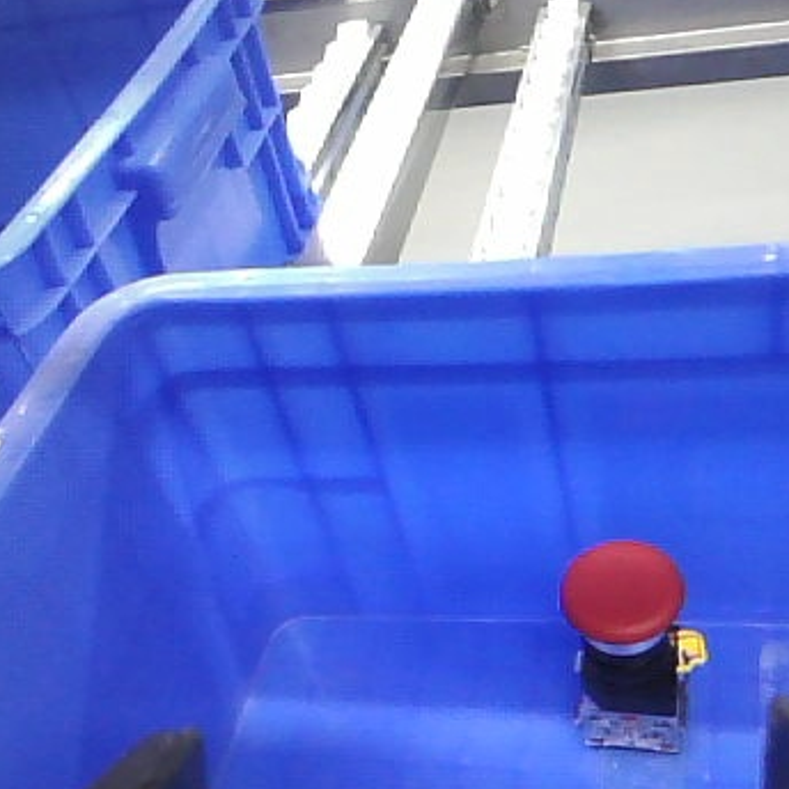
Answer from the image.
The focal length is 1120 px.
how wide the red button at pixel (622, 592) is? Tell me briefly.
3.7 cm wide.
